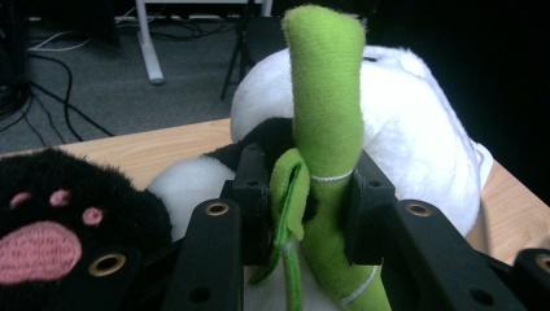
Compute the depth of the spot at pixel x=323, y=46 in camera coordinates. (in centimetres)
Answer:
about 7.2 centimetres
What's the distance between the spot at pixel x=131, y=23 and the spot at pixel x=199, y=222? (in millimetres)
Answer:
about 2047 millimetres
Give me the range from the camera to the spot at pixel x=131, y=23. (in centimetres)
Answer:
about 172.5 centimetres
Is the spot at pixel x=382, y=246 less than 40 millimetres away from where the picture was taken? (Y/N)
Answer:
N
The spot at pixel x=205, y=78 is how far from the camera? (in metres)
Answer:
about 1.541 metres
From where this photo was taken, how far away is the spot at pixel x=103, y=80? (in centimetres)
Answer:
about 139.2 centimetres
